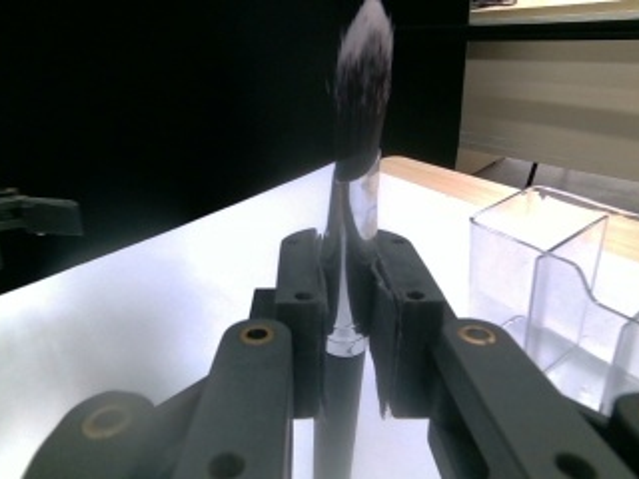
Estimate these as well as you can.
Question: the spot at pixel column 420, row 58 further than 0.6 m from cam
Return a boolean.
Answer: True

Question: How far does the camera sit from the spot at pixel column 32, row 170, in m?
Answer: 0.708 m

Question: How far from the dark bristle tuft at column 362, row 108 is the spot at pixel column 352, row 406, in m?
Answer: 0.063 m

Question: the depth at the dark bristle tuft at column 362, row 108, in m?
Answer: 0.076 m

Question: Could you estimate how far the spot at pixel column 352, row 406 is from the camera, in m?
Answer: 0.096 m

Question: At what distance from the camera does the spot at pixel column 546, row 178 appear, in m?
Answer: 1.929 m

